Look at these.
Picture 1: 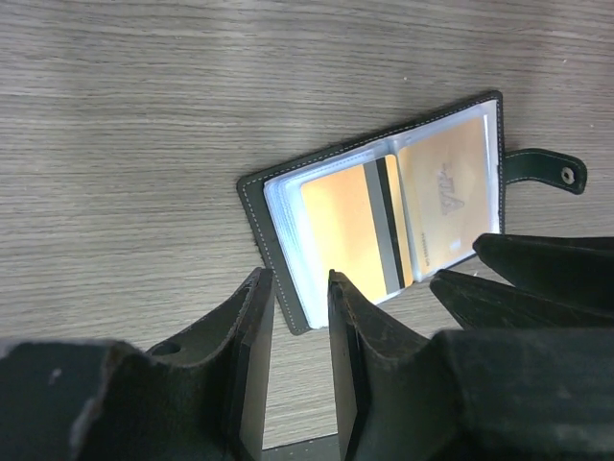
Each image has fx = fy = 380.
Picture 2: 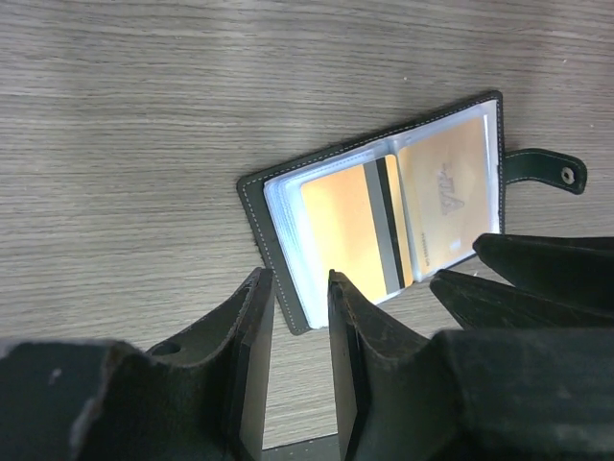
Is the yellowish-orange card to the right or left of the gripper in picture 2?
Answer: right
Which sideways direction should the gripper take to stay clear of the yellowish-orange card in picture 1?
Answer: left
